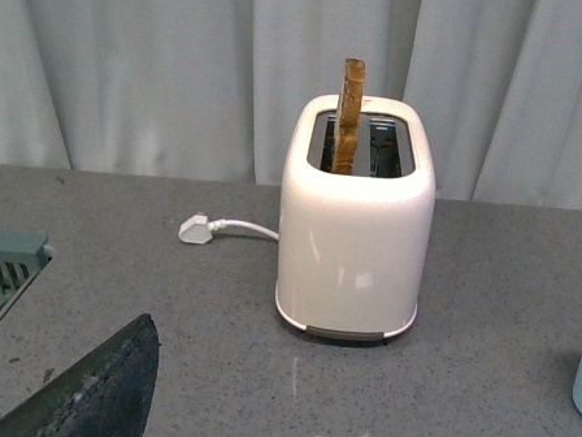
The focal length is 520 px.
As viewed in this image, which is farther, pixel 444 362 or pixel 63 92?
pixel 63 92

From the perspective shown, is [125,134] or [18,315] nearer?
[18,315]

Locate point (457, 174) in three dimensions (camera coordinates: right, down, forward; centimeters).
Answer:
(22.6, -5.9, 69.3)

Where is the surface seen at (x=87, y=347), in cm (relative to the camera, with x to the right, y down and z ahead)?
(-18.2, 11.6, 47.0)

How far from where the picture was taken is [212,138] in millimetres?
721

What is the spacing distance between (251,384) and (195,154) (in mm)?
392

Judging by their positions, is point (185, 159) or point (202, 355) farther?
point (185, 159)

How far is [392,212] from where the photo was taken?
1.301ft

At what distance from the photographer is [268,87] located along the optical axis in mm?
665

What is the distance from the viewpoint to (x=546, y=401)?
42.1 cm

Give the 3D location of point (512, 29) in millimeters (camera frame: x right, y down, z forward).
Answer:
(256, -218, 590)

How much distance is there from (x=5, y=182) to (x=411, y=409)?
621mm

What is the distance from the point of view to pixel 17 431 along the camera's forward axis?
0.069m

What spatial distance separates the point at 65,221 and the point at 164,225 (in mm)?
122

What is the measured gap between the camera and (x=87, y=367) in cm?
8.2

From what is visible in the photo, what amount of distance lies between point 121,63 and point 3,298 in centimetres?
32.1

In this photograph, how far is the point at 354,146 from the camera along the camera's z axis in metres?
0.402

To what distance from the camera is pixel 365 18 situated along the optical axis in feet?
1.979

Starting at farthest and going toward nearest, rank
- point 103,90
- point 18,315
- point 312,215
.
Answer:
point 103,90
point 18,315
point 312,215

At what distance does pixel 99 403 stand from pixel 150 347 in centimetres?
1.9

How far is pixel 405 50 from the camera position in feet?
2.067

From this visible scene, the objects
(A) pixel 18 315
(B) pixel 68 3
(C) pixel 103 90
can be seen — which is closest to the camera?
(A) pixel 18 315

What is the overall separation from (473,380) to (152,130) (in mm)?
523
